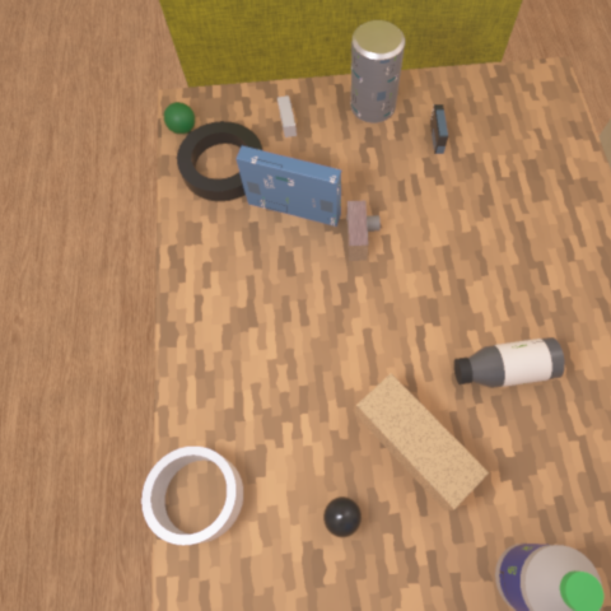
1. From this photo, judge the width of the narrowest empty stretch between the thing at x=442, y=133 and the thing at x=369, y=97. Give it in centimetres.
about 5.3 cm
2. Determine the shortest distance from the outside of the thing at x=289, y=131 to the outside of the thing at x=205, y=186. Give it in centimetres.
about 3.9 cm
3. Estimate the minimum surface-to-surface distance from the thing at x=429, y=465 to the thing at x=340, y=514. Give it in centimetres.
about 6.5 cm
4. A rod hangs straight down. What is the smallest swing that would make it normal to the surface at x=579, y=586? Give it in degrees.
about 0°
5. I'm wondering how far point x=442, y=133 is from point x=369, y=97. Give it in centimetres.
about 10.9 cm
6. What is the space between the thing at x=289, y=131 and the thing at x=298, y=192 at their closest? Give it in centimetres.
about 10.0 cm
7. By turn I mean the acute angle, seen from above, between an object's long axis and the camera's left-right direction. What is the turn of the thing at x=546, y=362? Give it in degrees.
about 7°
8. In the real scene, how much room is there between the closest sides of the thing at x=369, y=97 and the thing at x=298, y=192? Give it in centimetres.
about 15.6 cm
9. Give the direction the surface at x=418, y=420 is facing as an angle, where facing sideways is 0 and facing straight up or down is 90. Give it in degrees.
about 90°
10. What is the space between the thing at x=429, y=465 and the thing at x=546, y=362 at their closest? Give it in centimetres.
about 5.5 cm
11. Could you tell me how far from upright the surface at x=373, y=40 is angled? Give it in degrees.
about 90°
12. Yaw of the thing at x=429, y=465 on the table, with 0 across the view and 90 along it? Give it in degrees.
about 49°
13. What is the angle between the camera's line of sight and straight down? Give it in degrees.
about 23°
